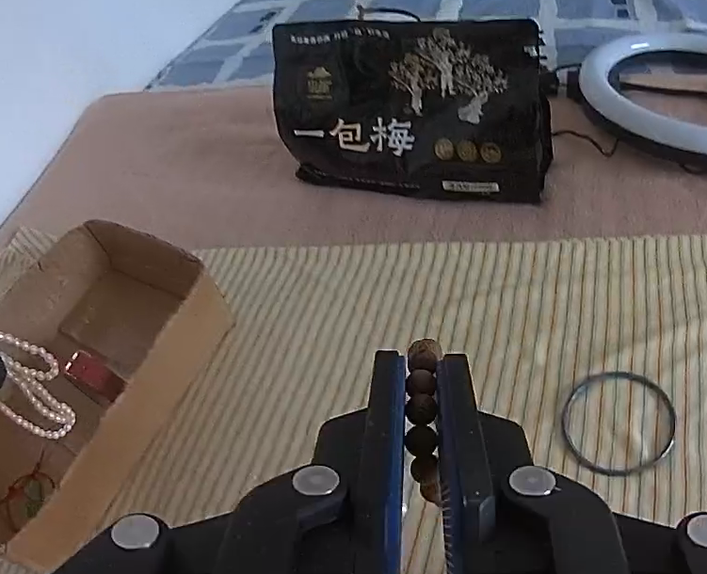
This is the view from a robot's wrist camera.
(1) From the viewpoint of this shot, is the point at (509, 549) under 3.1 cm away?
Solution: no
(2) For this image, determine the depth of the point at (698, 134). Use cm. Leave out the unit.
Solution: 40.6
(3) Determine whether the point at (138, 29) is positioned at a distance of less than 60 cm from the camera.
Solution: no
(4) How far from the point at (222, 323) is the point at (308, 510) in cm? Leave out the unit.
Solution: 36.9
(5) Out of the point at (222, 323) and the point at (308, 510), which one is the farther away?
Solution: point at (222, 323)
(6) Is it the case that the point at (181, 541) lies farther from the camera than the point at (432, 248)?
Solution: no
